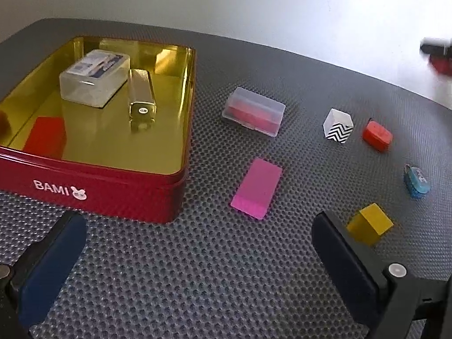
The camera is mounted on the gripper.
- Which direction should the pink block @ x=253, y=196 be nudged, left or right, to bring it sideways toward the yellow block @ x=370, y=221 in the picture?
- Right
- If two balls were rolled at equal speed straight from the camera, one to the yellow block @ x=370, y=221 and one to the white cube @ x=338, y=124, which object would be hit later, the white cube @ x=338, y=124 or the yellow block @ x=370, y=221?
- The white cube
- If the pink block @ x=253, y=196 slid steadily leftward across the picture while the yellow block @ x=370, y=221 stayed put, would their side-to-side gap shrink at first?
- No
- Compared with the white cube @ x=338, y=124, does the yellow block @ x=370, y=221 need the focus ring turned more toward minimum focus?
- Yes
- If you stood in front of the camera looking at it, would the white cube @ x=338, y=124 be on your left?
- Yes
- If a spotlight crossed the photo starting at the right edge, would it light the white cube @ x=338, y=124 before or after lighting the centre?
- Before
